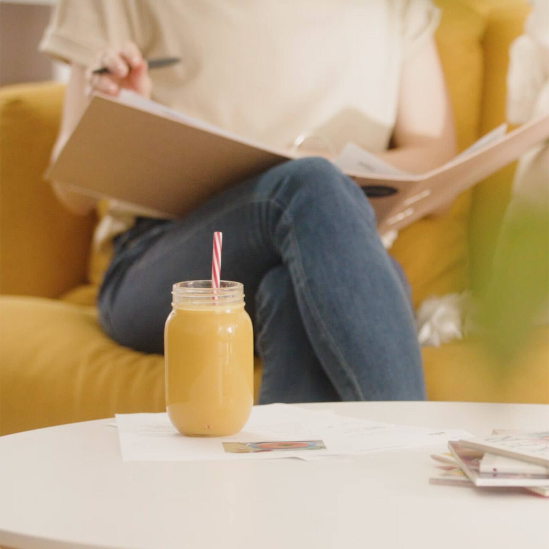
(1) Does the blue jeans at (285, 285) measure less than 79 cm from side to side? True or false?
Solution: True.
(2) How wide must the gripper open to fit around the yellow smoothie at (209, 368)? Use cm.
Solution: My estimate is 8.4 cm.
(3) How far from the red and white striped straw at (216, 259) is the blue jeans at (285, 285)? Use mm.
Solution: The distance is about 428 mm.
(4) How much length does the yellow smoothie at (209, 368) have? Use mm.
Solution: That's around 128 mm.
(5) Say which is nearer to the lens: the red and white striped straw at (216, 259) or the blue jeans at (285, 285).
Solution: The red and white striped straw is closer.
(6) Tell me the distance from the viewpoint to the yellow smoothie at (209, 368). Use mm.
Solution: The yellow smoothie at (209, 368) sits about 1107 mm away.
